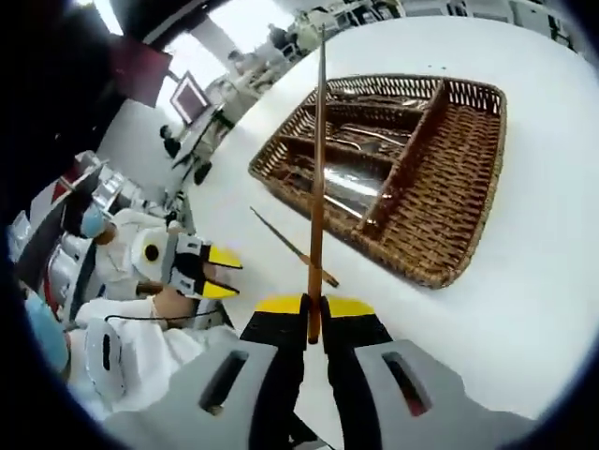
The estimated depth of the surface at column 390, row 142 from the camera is 23.7cm.
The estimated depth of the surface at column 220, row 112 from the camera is 85.1cm.
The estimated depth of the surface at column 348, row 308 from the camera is 9.1cm.
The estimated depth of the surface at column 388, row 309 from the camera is 15.7cm.
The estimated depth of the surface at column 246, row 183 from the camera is 41.4cm.
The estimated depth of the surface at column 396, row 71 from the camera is 31.6cm.
